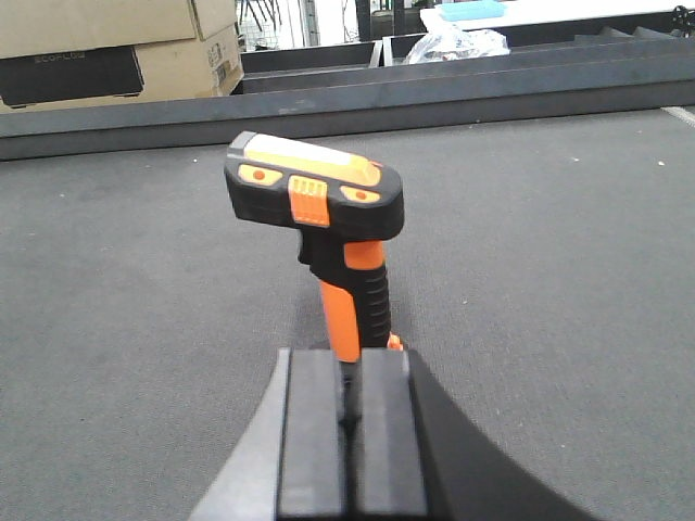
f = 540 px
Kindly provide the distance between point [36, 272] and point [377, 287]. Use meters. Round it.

0.44

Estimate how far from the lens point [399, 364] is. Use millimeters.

106

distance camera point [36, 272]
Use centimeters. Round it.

60

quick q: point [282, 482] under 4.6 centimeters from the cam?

no

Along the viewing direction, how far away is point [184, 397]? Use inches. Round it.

16

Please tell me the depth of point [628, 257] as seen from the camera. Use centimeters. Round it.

50

